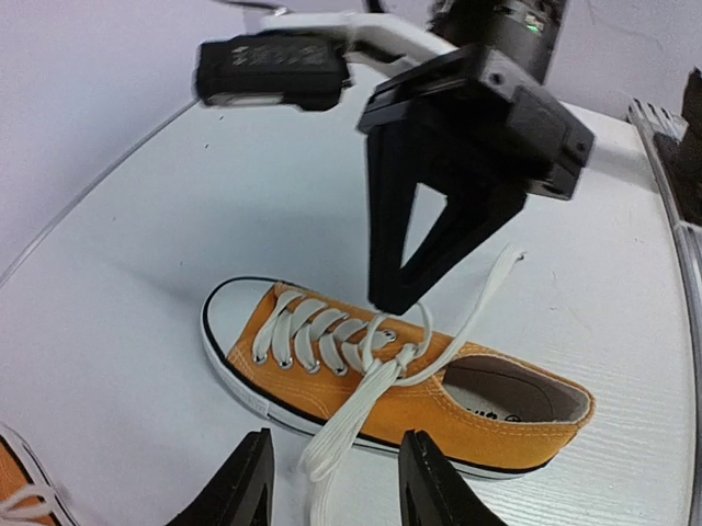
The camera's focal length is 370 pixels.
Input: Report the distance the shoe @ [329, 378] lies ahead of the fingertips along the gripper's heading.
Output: 91 millimeters from the fingertips.
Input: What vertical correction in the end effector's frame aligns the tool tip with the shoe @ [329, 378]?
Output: Shift 62 millimeters down.
